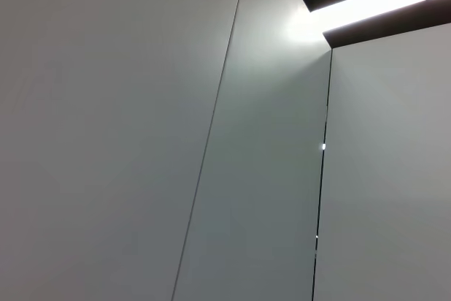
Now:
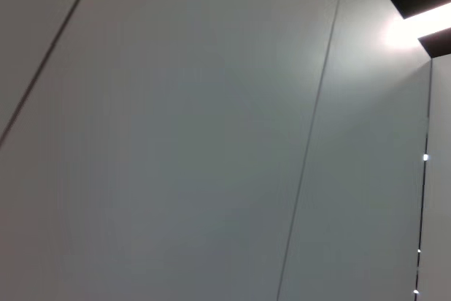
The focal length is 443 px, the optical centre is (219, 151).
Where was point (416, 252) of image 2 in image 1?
[314, 238]
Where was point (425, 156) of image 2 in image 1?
[323, 145]
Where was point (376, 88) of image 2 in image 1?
[279, 75]
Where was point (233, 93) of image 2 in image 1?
[125, 70]
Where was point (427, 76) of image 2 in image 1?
[327, 66]
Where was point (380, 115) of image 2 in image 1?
[282, 102]
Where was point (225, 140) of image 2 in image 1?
[115, 123]
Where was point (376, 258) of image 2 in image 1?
[275, 245]
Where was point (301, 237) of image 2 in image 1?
[200, 228]
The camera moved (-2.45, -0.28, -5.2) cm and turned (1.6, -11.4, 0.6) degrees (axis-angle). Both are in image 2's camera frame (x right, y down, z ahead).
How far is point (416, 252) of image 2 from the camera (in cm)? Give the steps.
In image 1: (314, 238)
Lens distortion: small
Without the rotation = (314, 238) rotated by (-1.6, 11.4, -0.6) degrees = (414, 256)
Parallax in y = 256 - 252 = 4 px, too small to triangulate
Estimated depth ≈ 96.4 cm
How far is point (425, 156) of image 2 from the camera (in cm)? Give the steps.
In image 1: (323, 145)
Lens distortion: small
Without the rotation = (323, 145) rotated by (-1.6, 11.4, -0.6) degrees = (422, 156)
Parallax in x = 422 - 425 = -3 px, too small to triangulate
Estimated depth ≈ 105.5 cm
